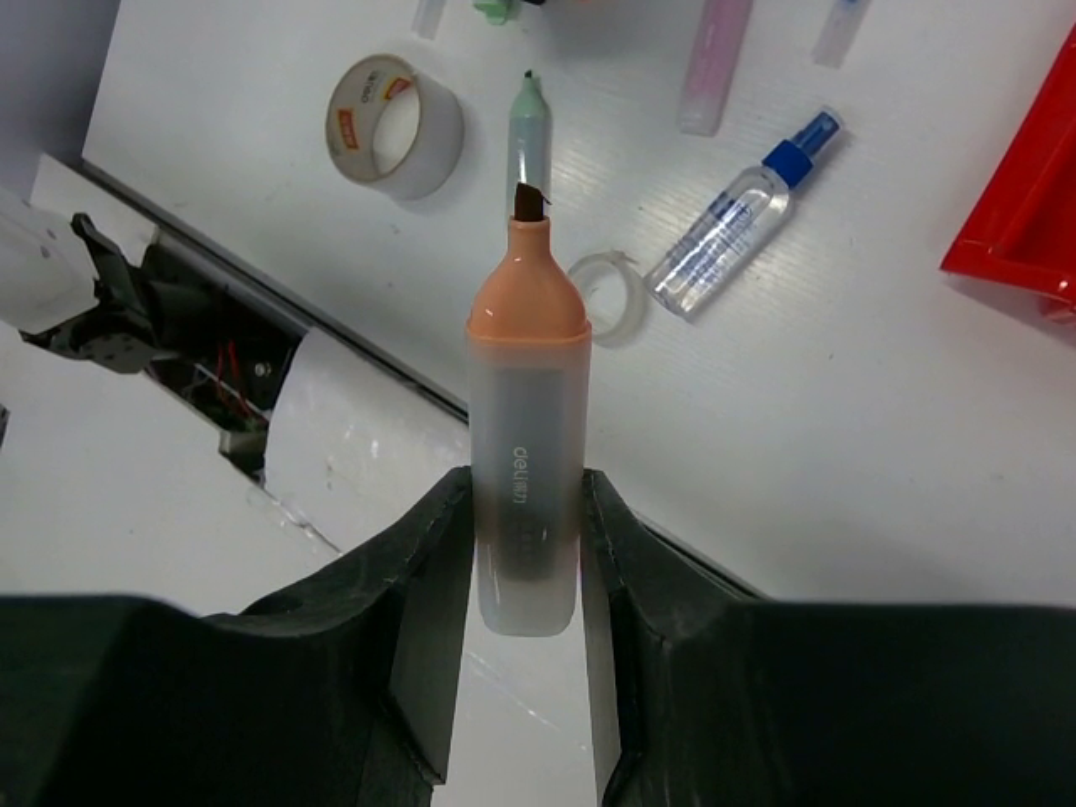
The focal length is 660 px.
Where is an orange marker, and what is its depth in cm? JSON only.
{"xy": [528, 328], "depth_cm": 11.8}
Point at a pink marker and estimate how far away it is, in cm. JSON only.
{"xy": [708, 84], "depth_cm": 37.8}
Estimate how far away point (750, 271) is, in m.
0.375
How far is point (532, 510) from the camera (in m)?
0.135
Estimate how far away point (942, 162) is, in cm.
33.2
